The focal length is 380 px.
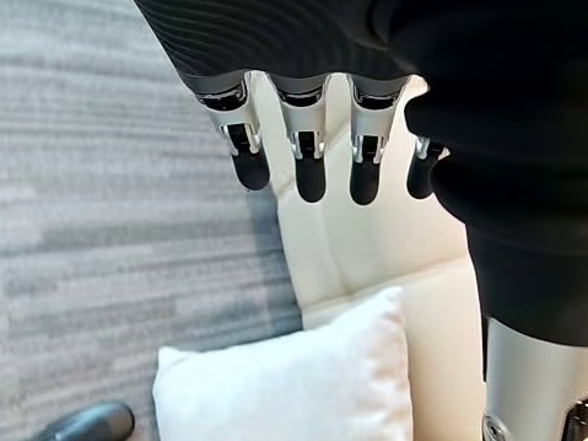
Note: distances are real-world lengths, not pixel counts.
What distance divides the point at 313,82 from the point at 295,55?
4.2 cm

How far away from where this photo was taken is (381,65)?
3.57 inches

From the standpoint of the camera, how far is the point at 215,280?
0.663 metres

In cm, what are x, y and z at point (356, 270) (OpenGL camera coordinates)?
(7.8, -6.2, -46.6)

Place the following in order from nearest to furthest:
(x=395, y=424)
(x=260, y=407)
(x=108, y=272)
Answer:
(x=395, y=424)
(x=260, y=407)
(x=108, y=272)

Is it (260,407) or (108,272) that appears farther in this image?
(108,272)

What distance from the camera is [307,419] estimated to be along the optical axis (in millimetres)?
361

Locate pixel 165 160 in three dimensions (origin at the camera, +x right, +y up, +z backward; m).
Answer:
(-0.216, 0.099, -0.703)

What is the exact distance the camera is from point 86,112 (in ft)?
2.241

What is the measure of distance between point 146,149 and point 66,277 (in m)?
0.243

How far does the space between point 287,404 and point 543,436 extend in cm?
35.6

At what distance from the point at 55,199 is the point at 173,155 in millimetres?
189

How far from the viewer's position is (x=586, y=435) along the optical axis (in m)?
0.058

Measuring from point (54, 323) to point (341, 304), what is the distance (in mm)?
399

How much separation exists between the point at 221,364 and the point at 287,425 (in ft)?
0.476

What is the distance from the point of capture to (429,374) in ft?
1.213

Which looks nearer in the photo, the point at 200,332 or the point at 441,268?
the point at 441,268

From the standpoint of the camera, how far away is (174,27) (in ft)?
0.286

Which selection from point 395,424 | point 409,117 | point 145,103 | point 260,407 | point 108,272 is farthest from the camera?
point 145,103

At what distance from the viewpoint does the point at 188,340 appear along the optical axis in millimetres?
614

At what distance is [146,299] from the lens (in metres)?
0.613

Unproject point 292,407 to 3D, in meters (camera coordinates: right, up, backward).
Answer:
(-0.002, -0.191, -0.375)

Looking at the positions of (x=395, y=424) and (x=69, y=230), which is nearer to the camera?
(x=395, y=424)
